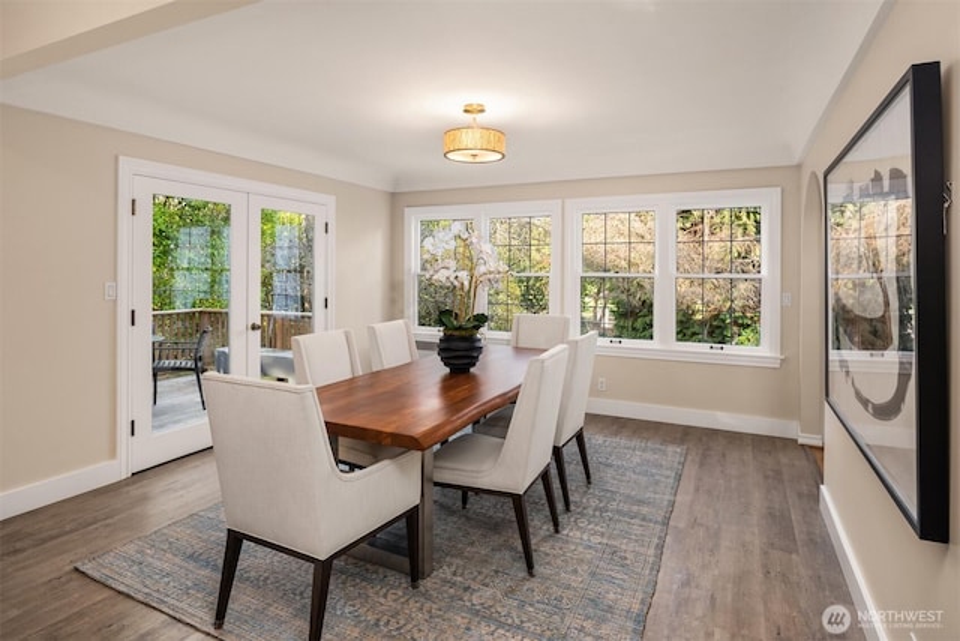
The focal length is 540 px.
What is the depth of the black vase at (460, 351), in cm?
321.7
